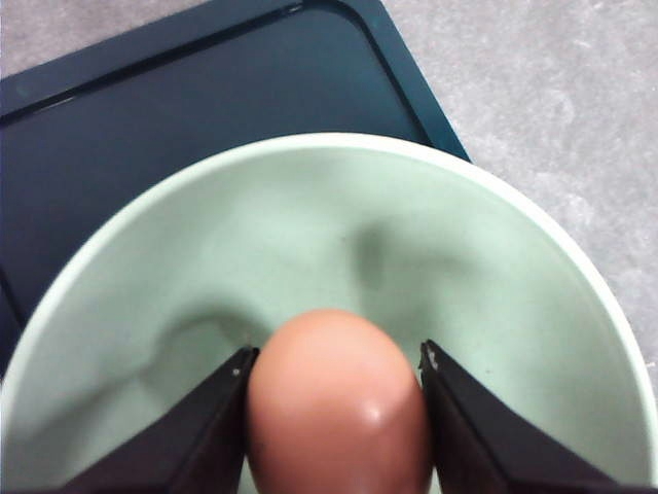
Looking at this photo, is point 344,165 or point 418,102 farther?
point 418,102

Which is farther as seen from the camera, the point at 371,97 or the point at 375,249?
the point at 371,97

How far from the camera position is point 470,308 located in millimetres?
133

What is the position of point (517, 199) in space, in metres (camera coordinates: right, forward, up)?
(0.040, 0.107, 0.011)

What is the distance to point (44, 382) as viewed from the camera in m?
0.095

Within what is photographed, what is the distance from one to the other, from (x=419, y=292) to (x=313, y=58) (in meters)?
0.096

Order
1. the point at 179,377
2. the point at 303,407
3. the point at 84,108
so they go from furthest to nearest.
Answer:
the point at 84,108, the point at 179,377, the point at 303,407

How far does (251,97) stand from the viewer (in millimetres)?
168

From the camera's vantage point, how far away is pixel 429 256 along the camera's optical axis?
131 millimetres

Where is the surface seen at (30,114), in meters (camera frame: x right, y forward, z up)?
(-0.104, 0.157, 0.044)

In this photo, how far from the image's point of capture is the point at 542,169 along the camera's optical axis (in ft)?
0.588

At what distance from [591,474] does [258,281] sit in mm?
94

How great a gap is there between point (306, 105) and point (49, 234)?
0.313 feet

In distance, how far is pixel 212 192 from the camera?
0.105m

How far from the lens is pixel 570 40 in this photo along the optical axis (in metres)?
0.192

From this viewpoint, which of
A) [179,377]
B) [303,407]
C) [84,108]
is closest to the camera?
[303,407]

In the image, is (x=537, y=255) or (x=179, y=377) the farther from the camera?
(x=179, y=377)

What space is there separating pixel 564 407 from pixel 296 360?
6.7 centimetres

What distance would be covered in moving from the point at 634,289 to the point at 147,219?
169mm

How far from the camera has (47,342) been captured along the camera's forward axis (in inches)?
3.72

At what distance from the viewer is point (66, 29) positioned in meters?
0.167

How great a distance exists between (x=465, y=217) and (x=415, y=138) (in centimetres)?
6.5

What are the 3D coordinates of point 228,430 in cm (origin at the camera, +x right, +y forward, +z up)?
(-2.4, 10.0, -3.9)
